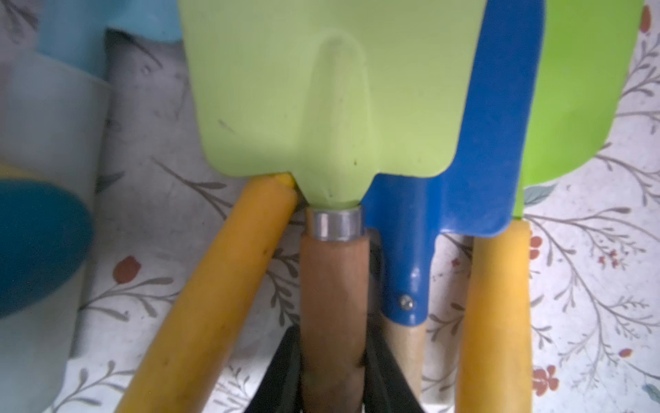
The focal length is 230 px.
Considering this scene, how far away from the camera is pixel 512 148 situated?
2.78 inches

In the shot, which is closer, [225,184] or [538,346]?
[225,184]

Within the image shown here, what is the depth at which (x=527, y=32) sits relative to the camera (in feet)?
0.21

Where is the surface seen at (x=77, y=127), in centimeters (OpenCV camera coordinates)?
(-6.9, -2.0, 6.3)

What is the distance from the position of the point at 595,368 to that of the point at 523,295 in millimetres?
92

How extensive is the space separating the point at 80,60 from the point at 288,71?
0.06 meters

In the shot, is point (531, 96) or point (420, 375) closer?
point (531, 96)

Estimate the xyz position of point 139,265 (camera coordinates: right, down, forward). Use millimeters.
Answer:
(-68, 20, 83)

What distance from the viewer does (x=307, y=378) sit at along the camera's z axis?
0.236ft

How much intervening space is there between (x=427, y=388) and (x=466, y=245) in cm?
6.7

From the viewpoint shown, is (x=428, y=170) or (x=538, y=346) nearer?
(x=428, y=170)

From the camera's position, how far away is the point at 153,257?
0.08 m

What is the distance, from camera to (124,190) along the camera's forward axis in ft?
0.26

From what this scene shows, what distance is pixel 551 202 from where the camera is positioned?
0.326 ft

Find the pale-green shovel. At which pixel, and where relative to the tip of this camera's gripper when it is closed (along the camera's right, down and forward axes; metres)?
(321,89), offset (-0.002, -0.079, -0.034)

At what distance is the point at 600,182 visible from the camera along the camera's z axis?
0.10m

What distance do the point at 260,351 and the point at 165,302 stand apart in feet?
0.14

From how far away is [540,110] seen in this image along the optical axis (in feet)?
0.27
